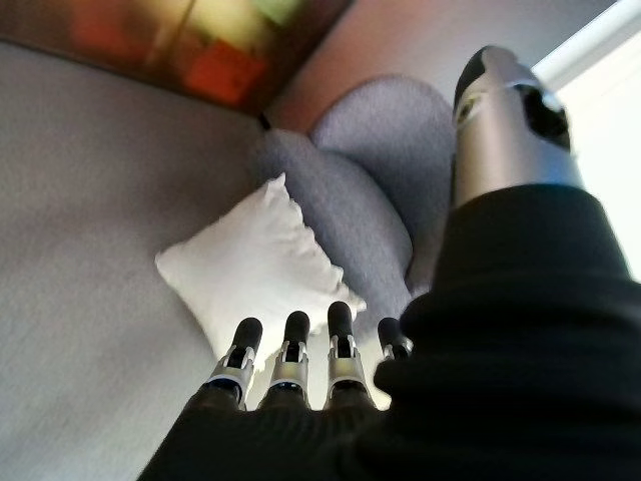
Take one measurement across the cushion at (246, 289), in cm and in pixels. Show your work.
Real size ≈ 34.2 cm
Endpoints: (198, 320), (317, 244)
Size in pixels = sqrt((317 - 198)^2 + (320 - 244)^2) = 141 px
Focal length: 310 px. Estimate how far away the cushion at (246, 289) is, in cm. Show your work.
Depth = focal length * real size / size in pixels = 310 * 34.2 / 141 = 75.2 cm
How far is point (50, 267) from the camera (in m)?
0.633
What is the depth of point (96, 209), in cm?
76.8
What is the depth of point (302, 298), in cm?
70.3
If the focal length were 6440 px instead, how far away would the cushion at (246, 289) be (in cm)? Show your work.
Depth = focal length * real size / size in pixels = 6440 * 34.2 / 141 = 1562.0 cm
